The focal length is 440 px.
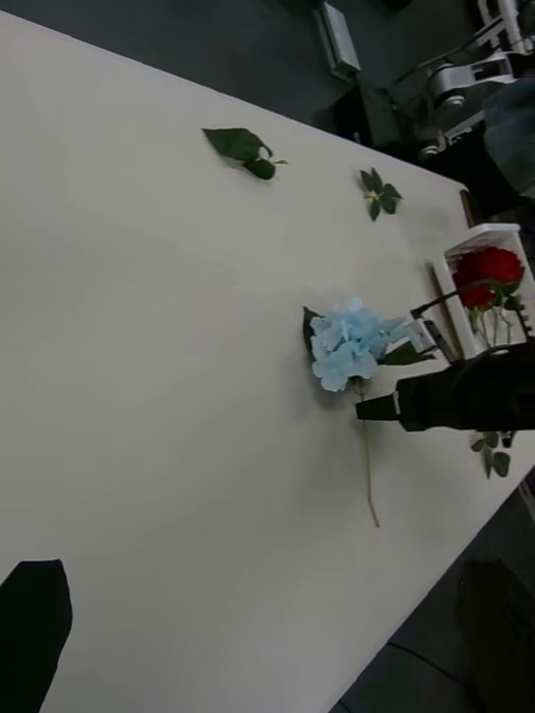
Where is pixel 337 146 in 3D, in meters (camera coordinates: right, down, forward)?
(0.124, -0.361, 0.746)

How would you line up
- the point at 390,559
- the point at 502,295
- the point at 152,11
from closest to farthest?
the point at 390,559 < the point at 502,295 < the point at 152,11

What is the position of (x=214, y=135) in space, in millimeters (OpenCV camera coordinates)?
(-62, -272, 532)

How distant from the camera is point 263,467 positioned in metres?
0.466

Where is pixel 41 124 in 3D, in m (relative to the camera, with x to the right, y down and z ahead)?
(-0.201, -0.210, 0.390)

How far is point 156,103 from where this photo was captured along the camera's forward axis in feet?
1.606

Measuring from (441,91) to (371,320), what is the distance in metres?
1.934

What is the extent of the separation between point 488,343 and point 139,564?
867mm

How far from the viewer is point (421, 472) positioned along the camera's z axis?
0.674 m

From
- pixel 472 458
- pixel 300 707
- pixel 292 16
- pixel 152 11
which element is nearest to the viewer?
pixel 300 707

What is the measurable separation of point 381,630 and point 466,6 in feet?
23.071

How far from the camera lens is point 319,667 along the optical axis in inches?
17.76

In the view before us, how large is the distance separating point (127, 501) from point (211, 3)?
7.361ft

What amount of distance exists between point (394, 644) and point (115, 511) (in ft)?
5.738

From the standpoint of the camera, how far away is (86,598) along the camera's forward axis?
32.2 cm

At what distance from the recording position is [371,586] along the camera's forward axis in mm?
536

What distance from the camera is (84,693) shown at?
0.306m

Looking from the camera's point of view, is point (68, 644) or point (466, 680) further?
point (466, 680)

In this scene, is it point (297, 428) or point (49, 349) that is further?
point (297, 428)

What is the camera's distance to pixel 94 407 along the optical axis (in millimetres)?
360

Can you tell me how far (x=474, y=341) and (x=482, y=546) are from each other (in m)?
1.965

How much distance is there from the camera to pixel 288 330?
545 millimetres

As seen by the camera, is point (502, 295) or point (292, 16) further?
point (292, 16)
